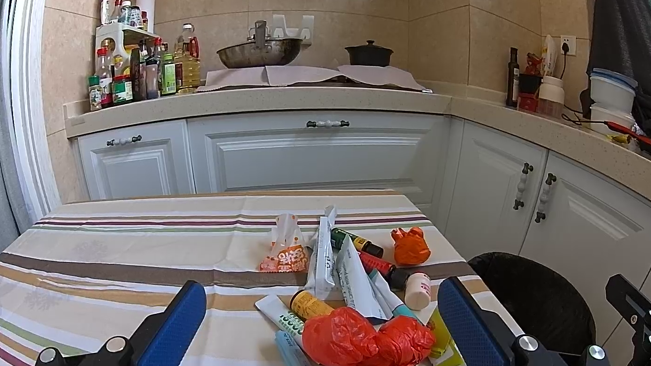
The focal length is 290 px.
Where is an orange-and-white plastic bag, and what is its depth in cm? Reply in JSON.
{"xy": [286, 255], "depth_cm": 32.1}
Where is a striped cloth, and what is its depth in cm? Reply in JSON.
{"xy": [84, 276], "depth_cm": 26.3}
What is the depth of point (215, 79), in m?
0.802
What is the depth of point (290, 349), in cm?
20.1
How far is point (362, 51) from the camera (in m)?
0.957
